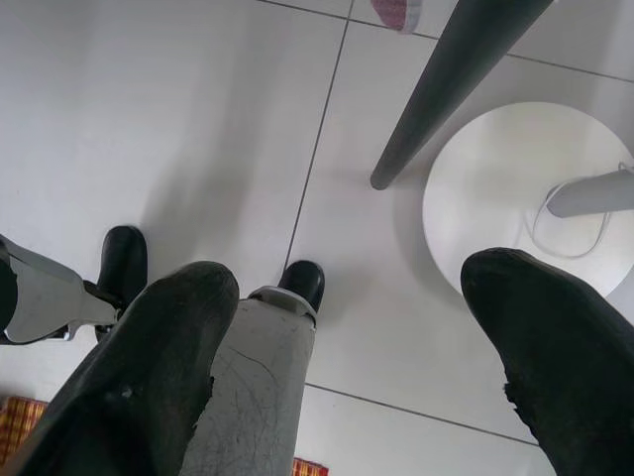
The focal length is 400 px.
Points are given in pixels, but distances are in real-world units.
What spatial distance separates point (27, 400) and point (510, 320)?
74.2cm

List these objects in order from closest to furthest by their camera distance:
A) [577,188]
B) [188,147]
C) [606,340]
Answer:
[606,340] → [577,188] → [188,147]

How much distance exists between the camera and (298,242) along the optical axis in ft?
2.021

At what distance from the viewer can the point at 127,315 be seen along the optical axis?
0.070 meters

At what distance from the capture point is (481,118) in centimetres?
57.4

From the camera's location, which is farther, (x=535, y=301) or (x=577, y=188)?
(x=577, y=188)

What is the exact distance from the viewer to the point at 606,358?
0.202ft

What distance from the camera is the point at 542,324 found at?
7.3 cm

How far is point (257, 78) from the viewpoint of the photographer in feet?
2.066

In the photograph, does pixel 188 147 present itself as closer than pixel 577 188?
No

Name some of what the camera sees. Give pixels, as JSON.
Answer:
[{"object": "dark stand leg", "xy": [446, 79]}]

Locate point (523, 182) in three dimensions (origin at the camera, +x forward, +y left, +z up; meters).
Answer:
(0.557, -0.286, 0.070)

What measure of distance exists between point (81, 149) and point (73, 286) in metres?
0.276

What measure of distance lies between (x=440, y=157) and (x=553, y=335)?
53.2cm

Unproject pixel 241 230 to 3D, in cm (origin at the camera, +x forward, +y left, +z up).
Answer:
(61.5, 11.6, 0.4)

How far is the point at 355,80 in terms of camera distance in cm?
62.7

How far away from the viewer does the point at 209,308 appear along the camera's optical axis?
0.083 meters

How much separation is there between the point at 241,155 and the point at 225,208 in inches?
3.41
